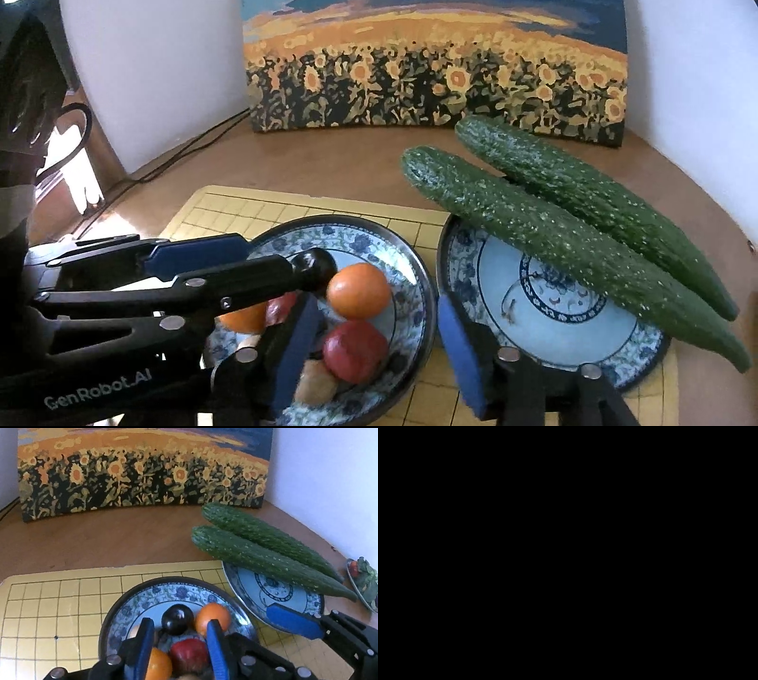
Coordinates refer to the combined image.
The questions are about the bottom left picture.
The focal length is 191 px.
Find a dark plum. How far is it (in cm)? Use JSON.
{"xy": [176, 619], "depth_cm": 15.1}
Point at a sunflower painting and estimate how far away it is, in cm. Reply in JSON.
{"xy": [143, 443], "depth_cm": 24.1}
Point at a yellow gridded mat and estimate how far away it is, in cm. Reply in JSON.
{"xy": [41, 611], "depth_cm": 15.3}
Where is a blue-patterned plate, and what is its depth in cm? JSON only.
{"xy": [124, 615], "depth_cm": 16.5}
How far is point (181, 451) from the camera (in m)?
0.27
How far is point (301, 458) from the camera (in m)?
0.33
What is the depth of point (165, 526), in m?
0.28
